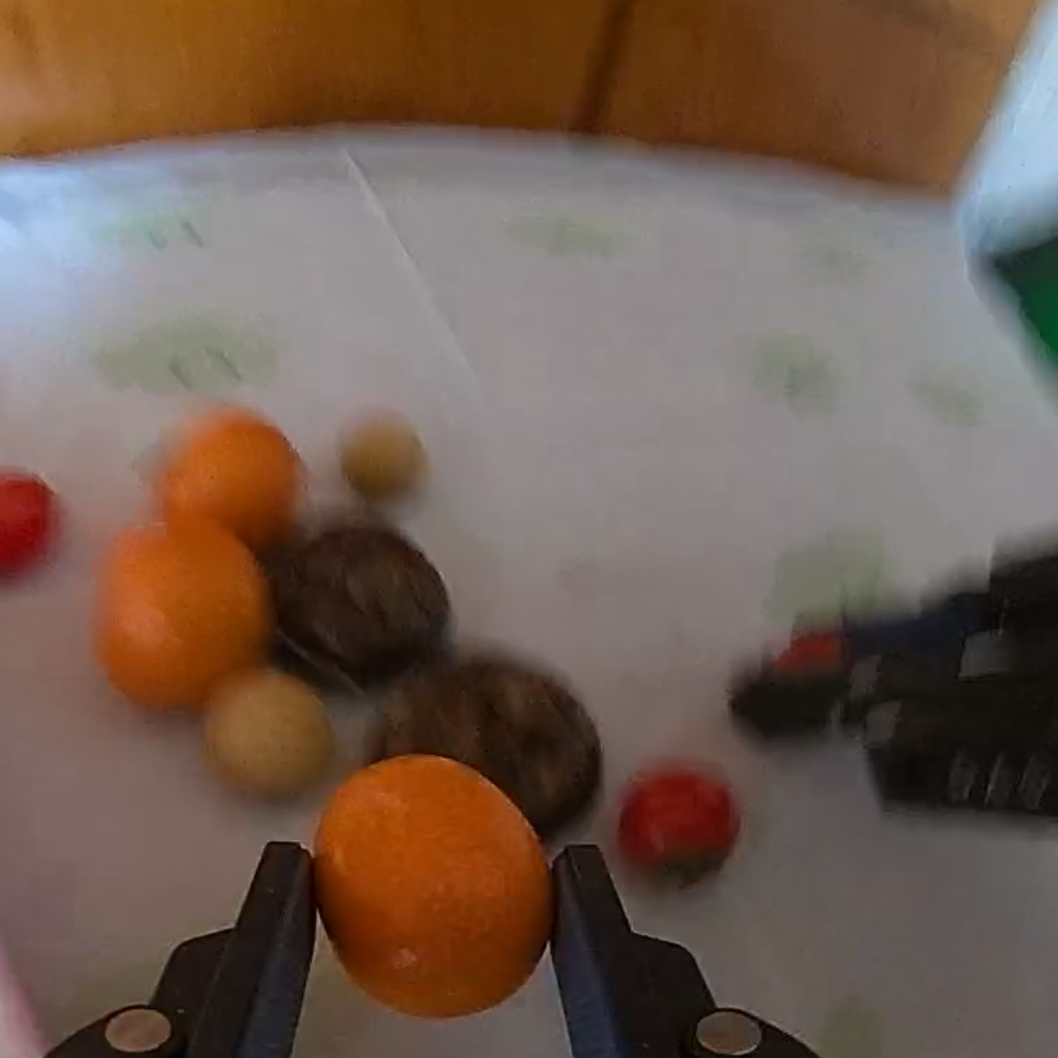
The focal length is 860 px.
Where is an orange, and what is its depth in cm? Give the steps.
Position in the image: (431, 874)
Edge pixels: (394, 757), (469, 1012)
Size in pixels = √((469 - 394)² + (1012 - 757)²) = 266 px
Physical size ≈ 3.7 cm
Depth = focal length · physical size / size in pixels = 860 · 3.7 / 266 = 12.0 cm
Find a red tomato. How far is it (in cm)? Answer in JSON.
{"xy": [3, 520], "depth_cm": 18.7}
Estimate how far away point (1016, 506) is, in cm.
30.7
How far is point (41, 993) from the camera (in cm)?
14.4
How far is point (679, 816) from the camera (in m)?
0.172
